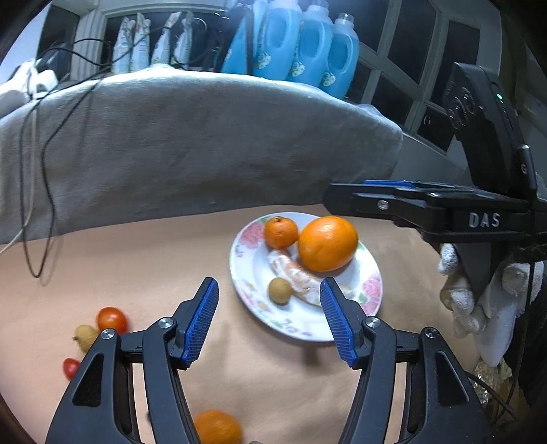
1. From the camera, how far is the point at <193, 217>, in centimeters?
28.3
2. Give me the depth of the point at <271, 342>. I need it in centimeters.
17.9
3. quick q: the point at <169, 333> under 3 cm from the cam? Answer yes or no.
No
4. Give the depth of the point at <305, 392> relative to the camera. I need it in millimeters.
143
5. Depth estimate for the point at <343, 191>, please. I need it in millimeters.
116
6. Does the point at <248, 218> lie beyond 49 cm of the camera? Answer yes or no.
No
